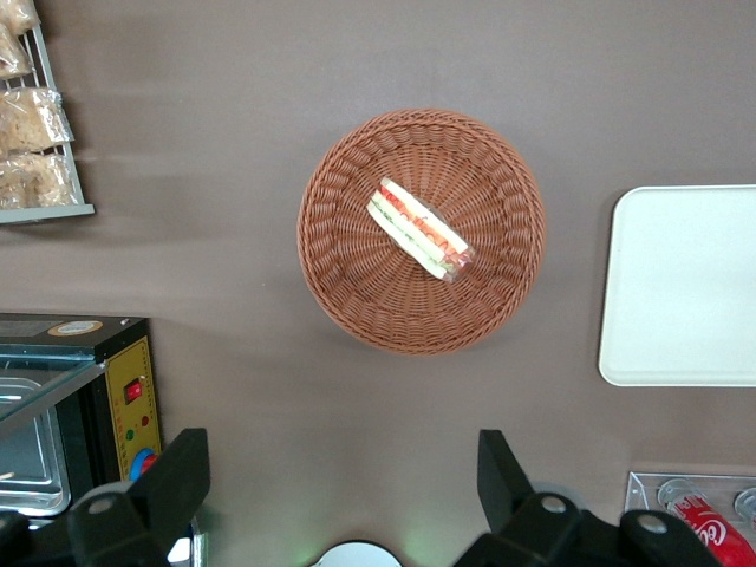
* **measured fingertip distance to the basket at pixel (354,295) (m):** 0.444
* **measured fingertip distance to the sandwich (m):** 0.360
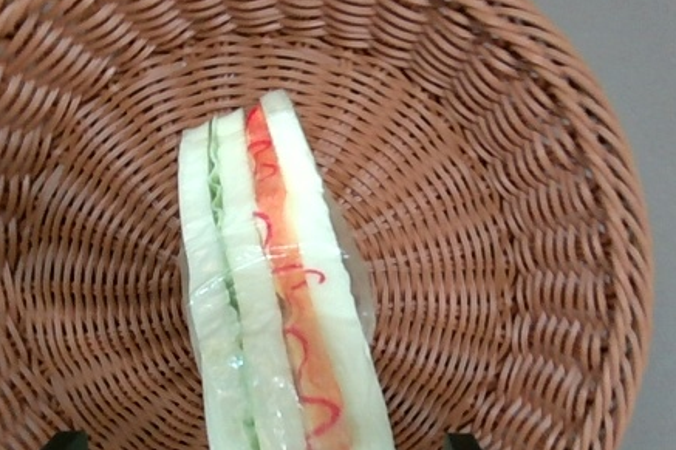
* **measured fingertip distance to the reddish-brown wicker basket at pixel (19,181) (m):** 0.167
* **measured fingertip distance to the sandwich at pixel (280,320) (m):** 0.033
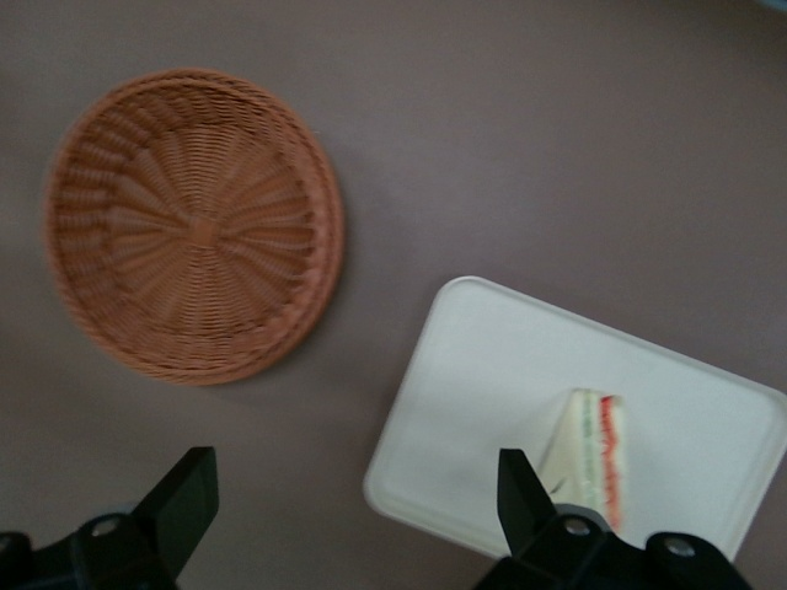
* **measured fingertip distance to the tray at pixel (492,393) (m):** 0.349
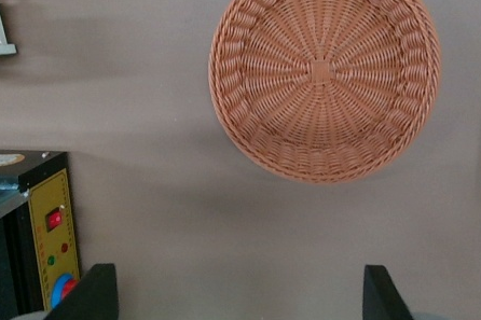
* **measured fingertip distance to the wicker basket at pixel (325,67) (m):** 0.438
